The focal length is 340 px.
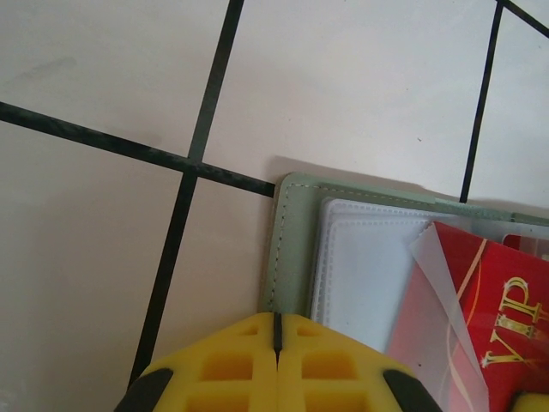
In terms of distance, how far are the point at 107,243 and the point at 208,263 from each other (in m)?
0.026

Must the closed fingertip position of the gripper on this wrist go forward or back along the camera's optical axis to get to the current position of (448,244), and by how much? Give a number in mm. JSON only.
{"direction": "forward", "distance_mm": 19}

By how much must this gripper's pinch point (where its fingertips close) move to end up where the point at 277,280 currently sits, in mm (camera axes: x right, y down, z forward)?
(0, -13, 4)

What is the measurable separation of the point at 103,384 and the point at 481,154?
14.7 cm

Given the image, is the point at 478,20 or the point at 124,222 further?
the point at 478,20

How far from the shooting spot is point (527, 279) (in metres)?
0.113

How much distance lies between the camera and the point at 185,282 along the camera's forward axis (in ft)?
0.294

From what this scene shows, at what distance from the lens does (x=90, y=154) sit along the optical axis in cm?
8.1

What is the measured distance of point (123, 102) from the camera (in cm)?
8.3

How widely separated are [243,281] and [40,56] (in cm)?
7.3

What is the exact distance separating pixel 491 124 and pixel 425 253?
63mm

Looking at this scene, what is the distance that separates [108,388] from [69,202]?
0.046 metres

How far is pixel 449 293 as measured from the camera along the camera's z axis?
11.2 centimetres

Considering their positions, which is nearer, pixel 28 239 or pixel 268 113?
pixel 28 239

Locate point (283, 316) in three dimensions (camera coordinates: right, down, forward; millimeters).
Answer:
(3, 29, 90)

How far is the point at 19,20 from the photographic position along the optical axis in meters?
0.075

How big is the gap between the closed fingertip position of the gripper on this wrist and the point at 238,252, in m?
0.024

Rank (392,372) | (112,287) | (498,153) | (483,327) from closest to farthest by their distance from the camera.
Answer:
(392,372) < (112,287) < (483,327) < (498,153)

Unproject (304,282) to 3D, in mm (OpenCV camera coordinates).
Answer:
(9, 22, 101)

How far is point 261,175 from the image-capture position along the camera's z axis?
0.097m

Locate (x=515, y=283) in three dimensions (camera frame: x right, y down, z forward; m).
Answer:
(0.081, 0.025, 0.112)

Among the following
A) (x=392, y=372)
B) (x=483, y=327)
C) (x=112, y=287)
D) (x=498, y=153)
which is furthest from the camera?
(x=498, y=153)

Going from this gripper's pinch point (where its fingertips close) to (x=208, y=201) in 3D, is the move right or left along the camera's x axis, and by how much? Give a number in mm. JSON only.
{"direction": "left", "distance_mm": 19}

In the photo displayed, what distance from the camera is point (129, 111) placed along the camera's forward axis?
0.084m

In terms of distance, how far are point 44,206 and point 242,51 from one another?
0.064 metres

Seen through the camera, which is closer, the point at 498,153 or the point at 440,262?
the point at 440,262

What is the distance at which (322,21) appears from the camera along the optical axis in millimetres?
104
